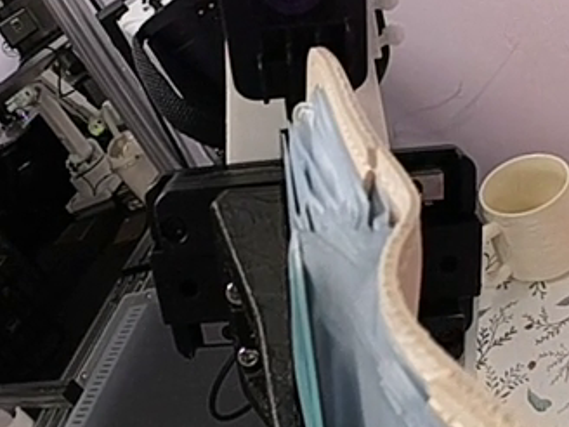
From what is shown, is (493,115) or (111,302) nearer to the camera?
(493,115)

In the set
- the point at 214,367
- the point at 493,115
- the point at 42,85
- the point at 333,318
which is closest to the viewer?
the point at 333,318

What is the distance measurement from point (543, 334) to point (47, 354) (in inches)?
103.79

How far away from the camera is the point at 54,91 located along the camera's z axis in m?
1.24

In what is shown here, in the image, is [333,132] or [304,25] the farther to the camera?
[304,25]

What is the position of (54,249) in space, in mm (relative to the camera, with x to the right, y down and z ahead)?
(-1526, 241, 3733)

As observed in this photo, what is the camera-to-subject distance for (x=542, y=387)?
17.20 inches

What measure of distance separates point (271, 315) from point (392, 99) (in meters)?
0.54

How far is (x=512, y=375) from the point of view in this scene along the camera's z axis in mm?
465

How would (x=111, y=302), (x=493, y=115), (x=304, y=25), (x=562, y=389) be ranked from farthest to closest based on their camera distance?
(x=111, y=302) → (x=493, y=115) → (x=562, y=389) → (x=304, y=25)

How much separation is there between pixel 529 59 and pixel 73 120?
1028 mm

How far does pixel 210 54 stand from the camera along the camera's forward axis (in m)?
0.23

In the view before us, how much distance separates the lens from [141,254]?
1.05 metres

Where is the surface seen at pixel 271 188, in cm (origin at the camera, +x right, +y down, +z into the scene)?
(-0.3, -0.7, 15.8)

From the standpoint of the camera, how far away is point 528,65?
1.863 feet

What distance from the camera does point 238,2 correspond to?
0.13 m

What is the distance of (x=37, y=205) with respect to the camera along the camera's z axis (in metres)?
3.66

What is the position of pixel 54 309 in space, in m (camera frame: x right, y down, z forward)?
(-1.245, 0.522, 3.018)

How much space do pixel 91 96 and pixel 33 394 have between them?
66.8cm

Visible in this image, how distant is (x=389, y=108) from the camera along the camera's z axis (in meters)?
0.64

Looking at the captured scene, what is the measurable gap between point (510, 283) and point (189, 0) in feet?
1.45

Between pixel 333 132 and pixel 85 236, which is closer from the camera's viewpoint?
pixel 333 132

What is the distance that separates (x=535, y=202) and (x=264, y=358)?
493mm
